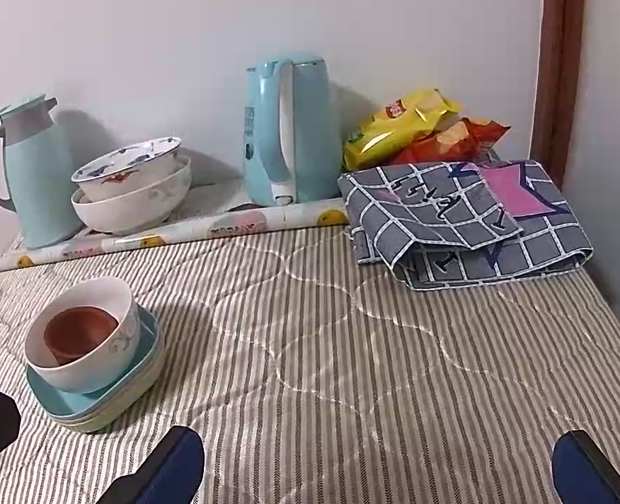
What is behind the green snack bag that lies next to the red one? The snack bag next to the red one is yellow, not green, and a pale wall is behind it.
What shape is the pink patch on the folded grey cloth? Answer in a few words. Part of a star
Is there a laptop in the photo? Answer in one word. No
How far away does the blue thermos jug at x=30, y=175 sit from the point where this was shot? A rough figure will do. Spell it out. fifty-eight centimetres
depth from camera for the blue electric kettle at x=289, y=131
A rough figure will do. Spell it out. fifty-four centimetres
Find out if the white bowl at x=101, y=361 is farther than 60 centimetres from the camera no
